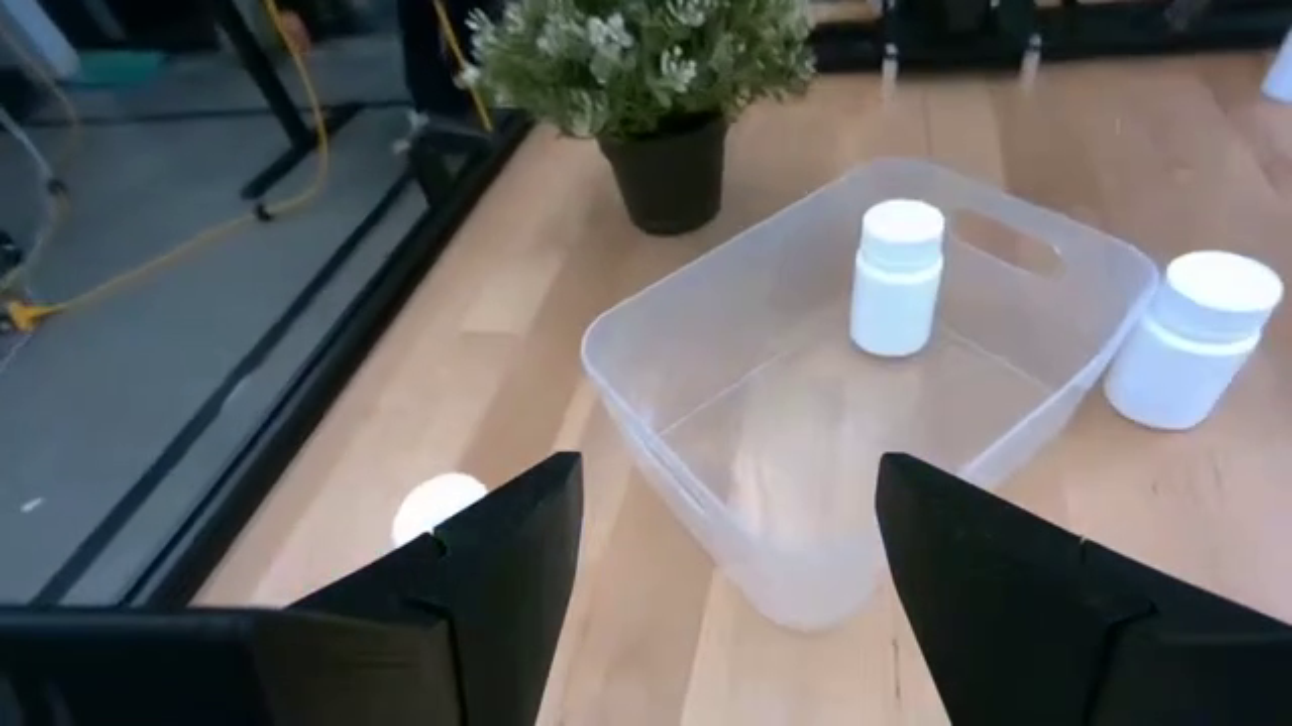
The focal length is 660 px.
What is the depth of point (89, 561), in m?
1.367
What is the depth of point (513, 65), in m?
0.343
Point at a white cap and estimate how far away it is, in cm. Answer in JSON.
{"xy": [1218, 295], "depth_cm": 24.5}
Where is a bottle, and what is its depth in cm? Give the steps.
Location: (1196, 335)
Edge pixels: (1143, 424), (1240, 257)
Span in the image = sqrt((1240 - 1143)**2 + (424 - 257)**2) = 193 px
Actual span ~ 7.6 cm
Distance = focal length * actual span / span in the image = 660 * 7.6 / 193 = 26.0 cm
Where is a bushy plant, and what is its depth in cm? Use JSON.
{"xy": [616, 67], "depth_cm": 31.3}
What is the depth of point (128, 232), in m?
2.382
